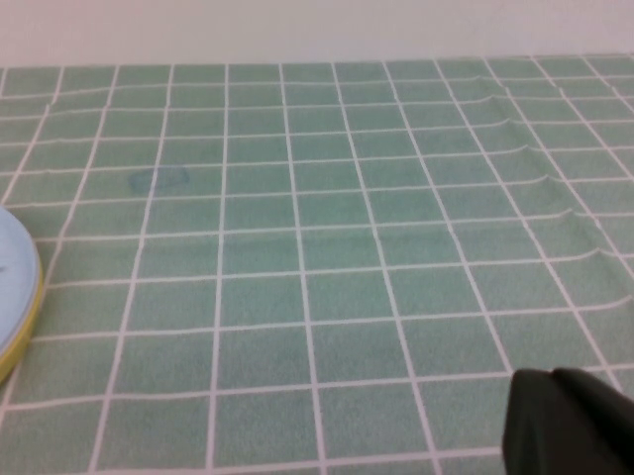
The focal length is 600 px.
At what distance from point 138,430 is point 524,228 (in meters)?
0.24

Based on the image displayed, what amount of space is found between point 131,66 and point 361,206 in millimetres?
241

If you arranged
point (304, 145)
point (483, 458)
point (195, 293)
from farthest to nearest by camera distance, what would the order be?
point (304, 145) → point (195, 293) → point (483, 458)

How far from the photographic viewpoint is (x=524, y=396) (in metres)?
0.10

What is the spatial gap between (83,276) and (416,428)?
18.6cm

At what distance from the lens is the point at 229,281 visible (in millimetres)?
314

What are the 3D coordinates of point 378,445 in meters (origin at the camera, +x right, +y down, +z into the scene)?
(0.028, 0.083, 0.246)

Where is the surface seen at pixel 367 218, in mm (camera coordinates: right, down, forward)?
(35, -16, 358)

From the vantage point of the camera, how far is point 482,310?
11.87 inches

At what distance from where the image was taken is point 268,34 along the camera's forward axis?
475 millimetres

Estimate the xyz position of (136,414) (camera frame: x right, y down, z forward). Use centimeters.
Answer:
(-7.4, 7.3, 25.8)

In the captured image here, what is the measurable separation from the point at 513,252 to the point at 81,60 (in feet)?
1.18

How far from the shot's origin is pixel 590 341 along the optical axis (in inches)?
11.30

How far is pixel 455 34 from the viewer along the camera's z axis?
49.1 centimetres

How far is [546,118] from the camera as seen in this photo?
17.23 inches

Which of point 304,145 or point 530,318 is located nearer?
point 530,318

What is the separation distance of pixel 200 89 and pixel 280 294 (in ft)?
0.73

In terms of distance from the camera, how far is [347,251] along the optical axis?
1.091 feet

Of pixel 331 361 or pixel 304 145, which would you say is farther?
pixel 304 145

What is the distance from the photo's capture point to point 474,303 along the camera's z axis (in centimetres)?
30.5

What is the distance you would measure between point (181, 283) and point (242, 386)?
7.2 cm

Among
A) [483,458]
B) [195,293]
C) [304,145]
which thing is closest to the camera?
[483,458]

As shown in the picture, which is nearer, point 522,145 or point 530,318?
point 530,318
